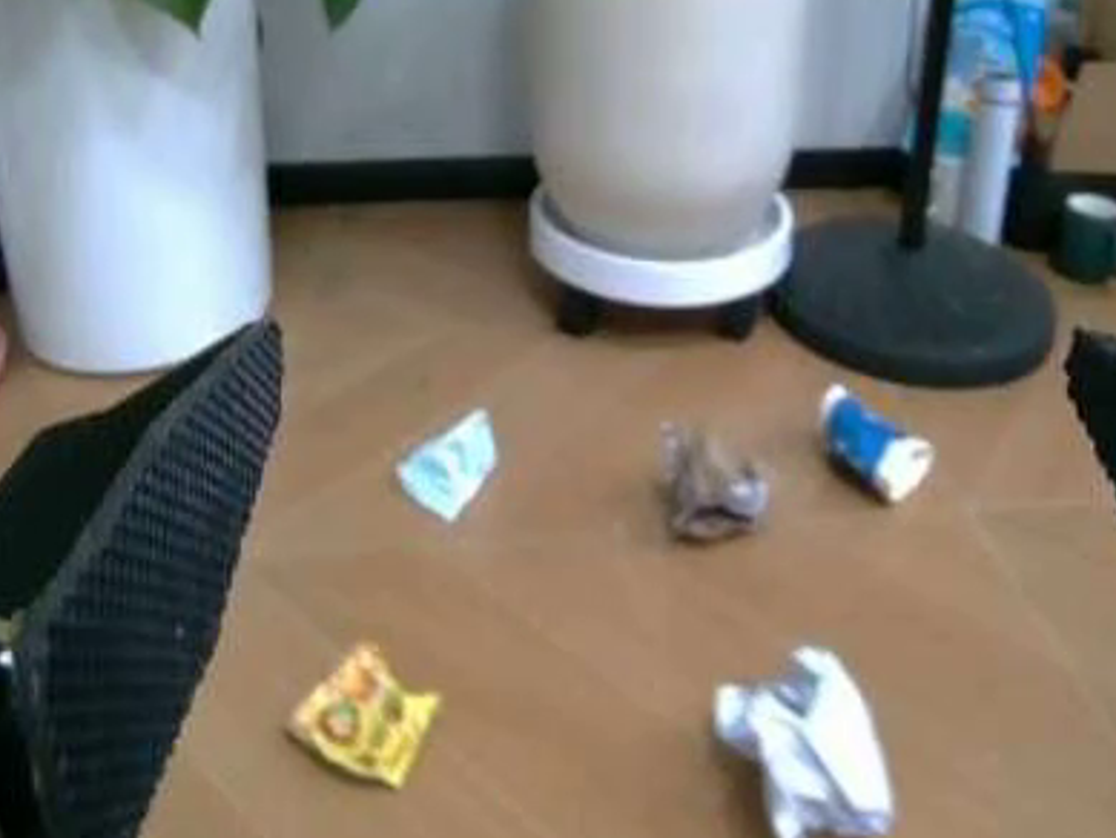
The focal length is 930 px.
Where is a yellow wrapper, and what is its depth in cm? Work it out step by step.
Location: (360, 718)
Endpoints: (323, 683), (414, 753)
Span in the image = √((414 − 323)² + (753 − 683)²) = 115 px
Physical span ≈ 10.1 cm
Depth = focal length × physical span ÷ span in the image = 930 × 10.1 ÷ 115 = 81.7 cm
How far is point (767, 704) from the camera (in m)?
0.696
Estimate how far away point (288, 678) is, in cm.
82.9
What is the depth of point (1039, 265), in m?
1.524
